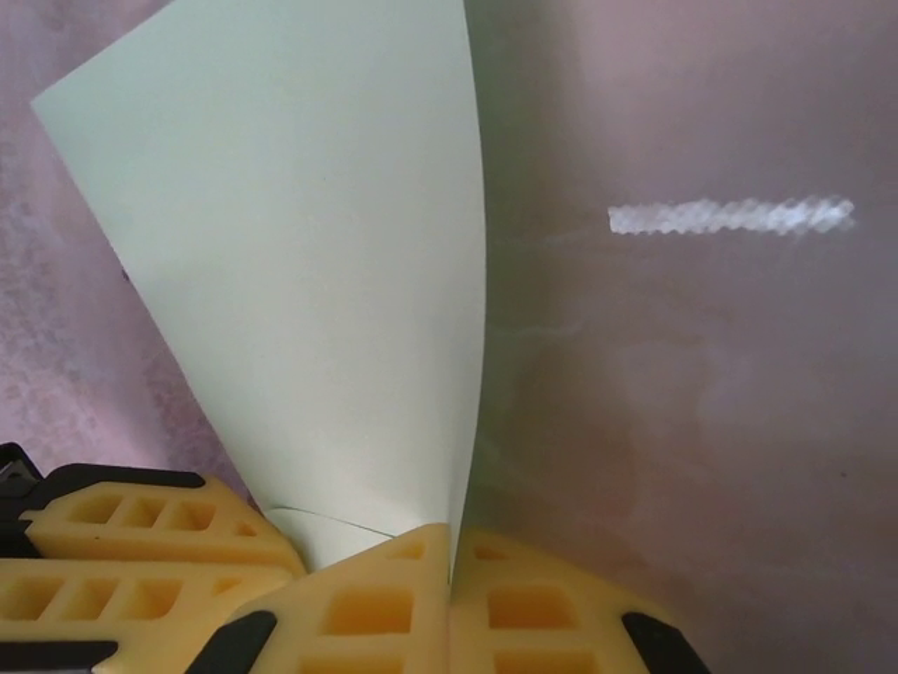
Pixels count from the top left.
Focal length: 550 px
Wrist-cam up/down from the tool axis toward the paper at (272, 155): Up.
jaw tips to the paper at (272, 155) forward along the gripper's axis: 42 mm.
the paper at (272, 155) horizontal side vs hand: Left.
